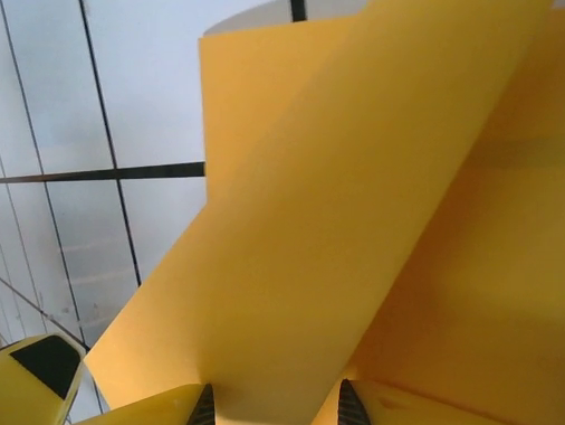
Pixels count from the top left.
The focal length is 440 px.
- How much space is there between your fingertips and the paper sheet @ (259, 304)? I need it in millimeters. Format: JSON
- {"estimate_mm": 26}
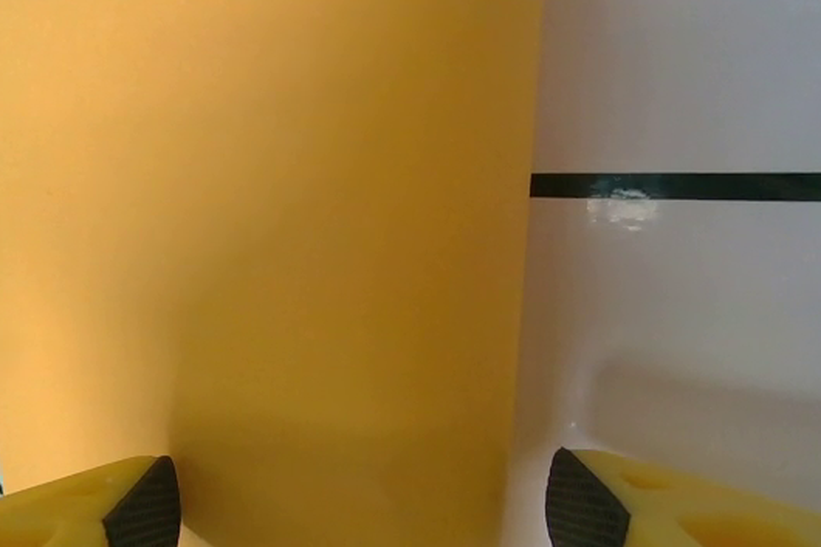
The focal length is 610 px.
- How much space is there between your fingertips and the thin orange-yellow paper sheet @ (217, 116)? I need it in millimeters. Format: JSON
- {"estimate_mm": 59}
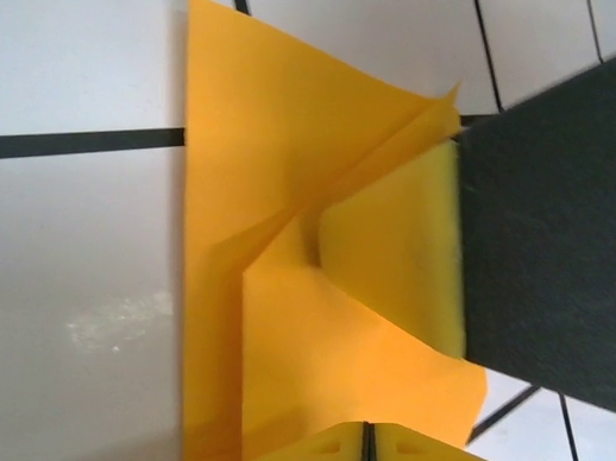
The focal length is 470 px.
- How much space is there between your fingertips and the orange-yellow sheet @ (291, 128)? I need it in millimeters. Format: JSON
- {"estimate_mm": 77}
